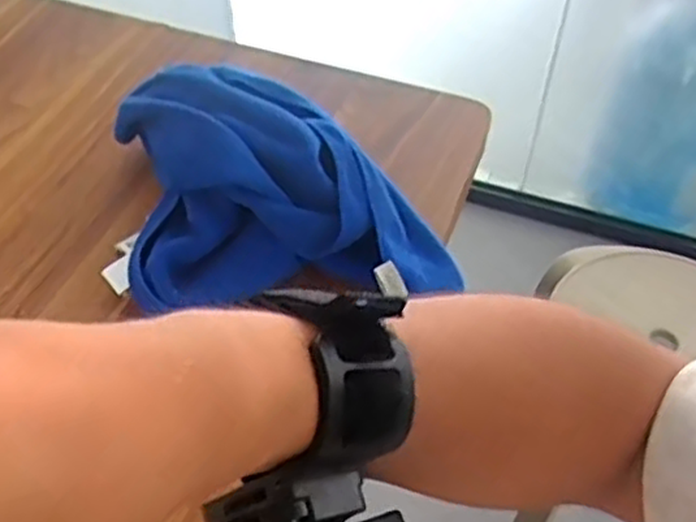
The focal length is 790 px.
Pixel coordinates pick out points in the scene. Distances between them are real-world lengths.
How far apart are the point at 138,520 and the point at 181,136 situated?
15.07 inches

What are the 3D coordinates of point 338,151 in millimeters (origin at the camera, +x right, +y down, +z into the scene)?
(-6, -71, 507)

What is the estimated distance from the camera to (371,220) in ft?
1.689

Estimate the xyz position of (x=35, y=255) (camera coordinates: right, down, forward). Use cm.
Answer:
(-21.9, -0.4, 55.0)

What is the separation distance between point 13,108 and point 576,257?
61.3 centimetres

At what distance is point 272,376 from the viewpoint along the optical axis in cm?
18.7

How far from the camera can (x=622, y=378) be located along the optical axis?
30.1 centimetres

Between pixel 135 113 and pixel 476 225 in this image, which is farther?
pixel 476 225

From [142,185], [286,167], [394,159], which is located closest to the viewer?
[286,167]

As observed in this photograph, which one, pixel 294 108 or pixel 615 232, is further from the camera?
pixel 615 232

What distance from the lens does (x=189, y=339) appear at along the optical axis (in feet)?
0.595

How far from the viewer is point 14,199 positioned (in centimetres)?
58.8

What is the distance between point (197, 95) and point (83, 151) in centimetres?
15.4

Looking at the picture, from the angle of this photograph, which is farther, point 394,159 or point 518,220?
point 518,220

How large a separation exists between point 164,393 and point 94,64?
1.990 ft

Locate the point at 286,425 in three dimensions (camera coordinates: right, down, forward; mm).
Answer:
(-14, 39, 186)

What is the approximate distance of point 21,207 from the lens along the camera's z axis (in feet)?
1.911

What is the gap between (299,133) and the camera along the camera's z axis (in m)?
0.500

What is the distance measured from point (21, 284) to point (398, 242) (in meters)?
0.259

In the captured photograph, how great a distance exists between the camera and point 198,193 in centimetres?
52.3

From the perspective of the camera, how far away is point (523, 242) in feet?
5.442

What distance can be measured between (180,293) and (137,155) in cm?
14.6

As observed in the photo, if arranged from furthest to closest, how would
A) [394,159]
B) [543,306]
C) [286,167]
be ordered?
[394,159] → [286,167] → [543,306]
